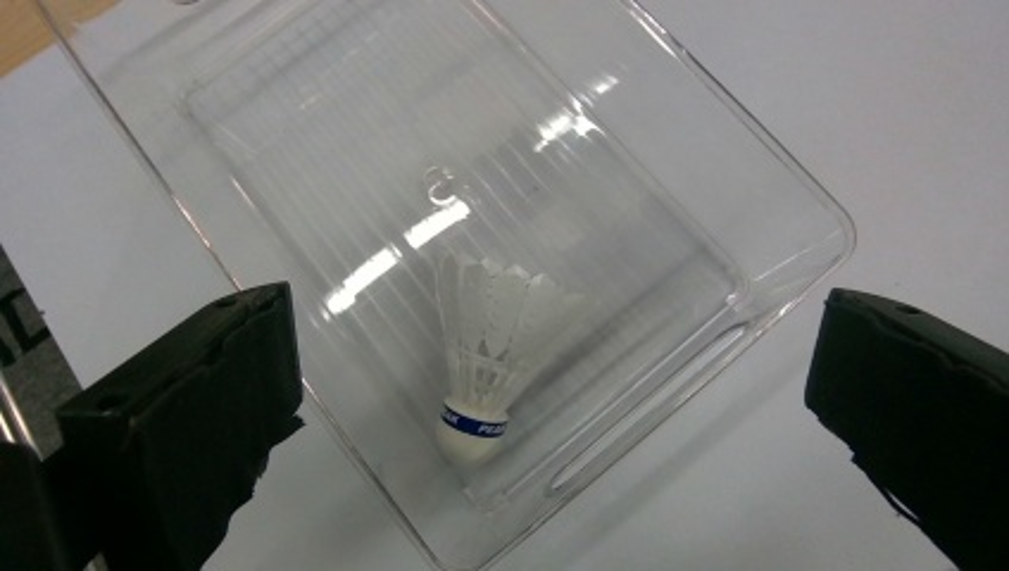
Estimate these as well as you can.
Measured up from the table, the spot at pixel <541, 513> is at 0.0 centimeters.
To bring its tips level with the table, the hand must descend 11.3 centimeters.
